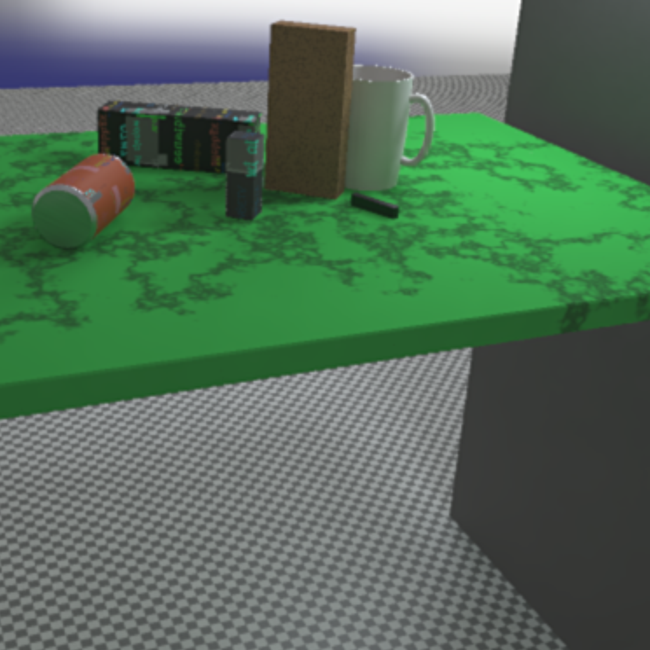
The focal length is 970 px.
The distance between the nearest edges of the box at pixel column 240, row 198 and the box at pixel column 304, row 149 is 8 cm.
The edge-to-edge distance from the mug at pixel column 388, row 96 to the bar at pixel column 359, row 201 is 5 cm.
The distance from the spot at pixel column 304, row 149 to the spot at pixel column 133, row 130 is 23 cm.
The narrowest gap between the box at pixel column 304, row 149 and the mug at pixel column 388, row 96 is 1 cm.
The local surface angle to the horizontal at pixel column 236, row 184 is 90 degrees.
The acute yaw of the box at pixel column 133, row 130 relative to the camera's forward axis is 87 degrees.
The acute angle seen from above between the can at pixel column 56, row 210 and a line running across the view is 82 degrees.
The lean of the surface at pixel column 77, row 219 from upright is 0 degrees.
